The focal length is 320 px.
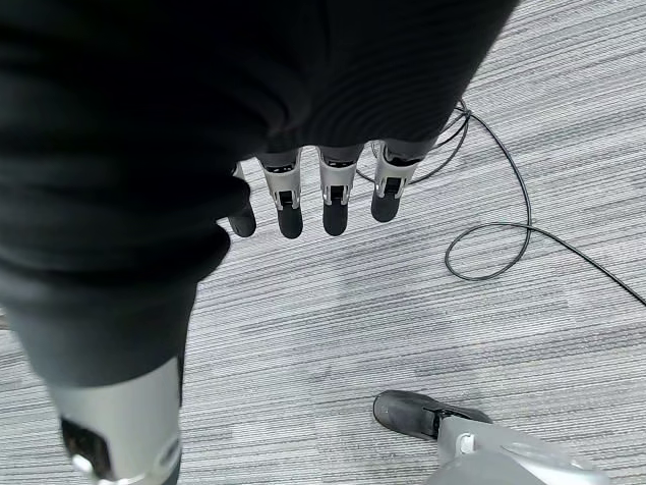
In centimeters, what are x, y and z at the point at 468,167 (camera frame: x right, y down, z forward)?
(29.0, -14.9, 66.7)

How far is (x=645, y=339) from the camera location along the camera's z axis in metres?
0.513

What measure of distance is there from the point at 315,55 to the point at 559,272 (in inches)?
26.23

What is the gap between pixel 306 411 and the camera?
64.2 centimetres

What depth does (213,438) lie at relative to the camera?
0.691m

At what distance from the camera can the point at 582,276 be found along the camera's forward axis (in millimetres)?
561

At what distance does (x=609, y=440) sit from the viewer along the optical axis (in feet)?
1.605

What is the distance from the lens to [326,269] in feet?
2.274

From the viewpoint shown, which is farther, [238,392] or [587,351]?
[238,392]

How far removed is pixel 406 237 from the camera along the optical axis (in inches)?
25.91

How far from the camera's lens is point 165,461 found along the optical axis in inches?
3.54

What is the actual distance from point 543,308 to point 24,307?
675 mm

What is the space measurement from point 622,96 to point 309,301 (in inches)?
27.73

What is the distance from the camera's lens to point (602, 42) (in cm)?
65.5

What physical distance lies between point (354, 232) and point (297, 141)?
24.57 inches

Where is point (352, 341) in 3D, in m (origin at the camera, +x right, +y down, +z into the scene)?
(0.059, 0.201, 0.643)

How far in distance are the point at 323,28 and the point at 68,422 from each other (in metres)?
0.096

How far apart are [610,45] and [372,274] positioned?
0.635 m

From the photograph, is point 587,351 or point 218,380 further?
point 218,380

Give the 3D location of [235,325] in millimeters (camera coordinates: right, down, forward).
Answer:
(-204, 193, 729)
